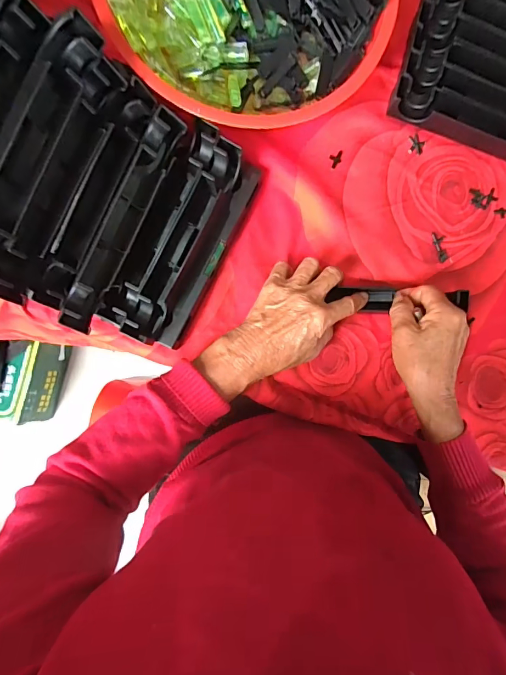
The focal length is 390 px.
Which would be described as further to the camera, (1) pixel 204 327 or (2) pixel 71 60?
(1) pixel 204 327

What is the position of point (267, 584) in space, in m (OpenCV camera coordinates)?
(0.009, 0.138, 0.195)

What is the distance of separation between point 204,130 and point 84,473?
1.020 feet

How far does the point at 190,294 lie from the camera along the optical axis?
1.300ft

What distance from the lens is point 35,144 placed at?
1.124 ft

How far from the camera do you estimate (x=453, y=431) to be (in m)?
0.314

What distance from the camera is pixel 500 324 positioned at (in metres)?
0.412

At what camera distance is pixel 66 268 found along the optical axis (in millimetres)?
363

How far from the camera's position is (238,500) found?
26.7cm

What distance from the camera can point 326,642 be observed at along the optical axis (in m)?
0.168

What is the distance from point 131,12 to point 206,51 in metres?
0.062

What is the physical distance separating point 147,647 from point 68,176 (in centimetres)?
35.2

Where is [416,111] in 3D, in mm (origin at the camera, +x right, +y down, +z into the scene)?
(173, -226, 417)

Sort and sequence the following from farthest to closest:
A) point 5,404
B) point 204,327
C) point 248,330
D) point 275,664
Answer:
point 5,404 > point 204,327 > point 248,330 > point 275,664

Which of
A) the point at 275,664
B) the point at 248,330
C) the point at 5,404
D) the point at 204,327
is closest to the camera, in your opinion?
the point at 275,664

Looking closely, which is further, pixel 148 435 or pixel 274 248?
pixel 274 248

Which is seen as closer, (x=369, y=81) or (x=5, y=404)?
(x=369, y=81)

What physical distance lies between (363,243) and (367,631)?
34.6 centimetres

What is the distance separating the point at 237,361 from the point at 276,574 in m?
0.187

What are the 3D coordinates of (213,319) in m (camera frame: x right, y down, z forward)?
(-0.036, -0.012, 0.416)

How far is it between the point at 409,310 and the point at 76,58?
0.323 meters

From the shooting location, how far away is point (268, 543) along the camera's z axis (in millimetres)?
222

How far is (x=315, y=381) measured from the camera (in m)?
0.415
